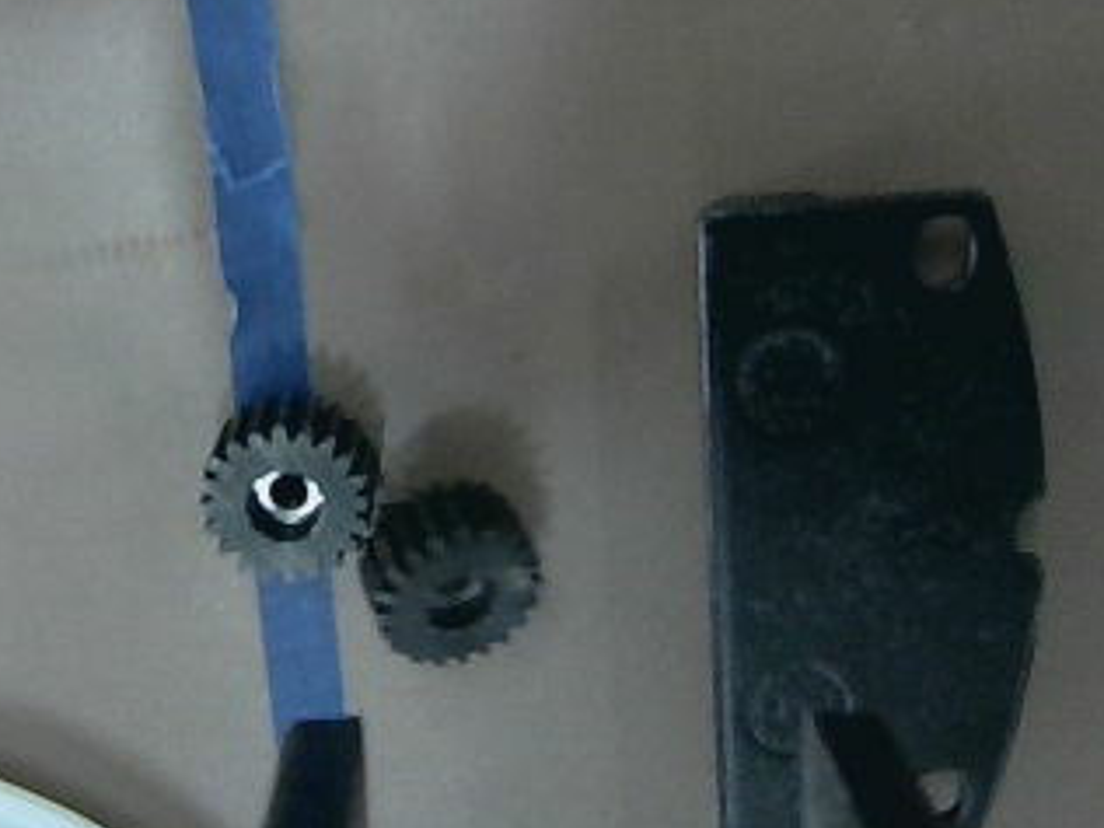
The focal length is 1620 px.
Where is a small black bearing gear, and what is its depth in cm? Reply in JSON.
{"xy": [452, 564], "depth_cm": 20.2}
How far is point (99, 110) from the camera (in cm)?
19.6
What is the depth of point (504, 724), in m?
0.220
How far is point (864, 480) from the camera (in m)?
0.198
